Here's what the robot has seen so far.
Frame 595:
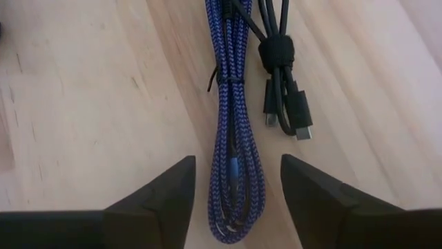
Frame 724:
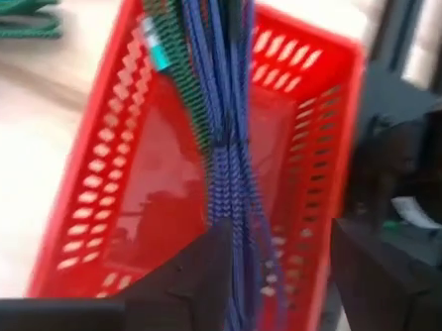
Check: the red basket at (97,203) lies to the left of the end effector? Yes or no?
Yes
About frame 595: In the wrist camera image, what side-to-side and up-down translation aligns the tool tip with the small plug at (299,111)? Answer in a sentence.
The end effector points straight at the small plug at (299,111) after shifting 3.2 cm right and 2.2 cm up.
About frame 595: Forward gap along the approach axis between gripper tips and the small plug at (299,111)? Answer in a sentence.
Measured along the approach axis, the fingertips are short of the small plug at (299,111) by 1.8 cm.
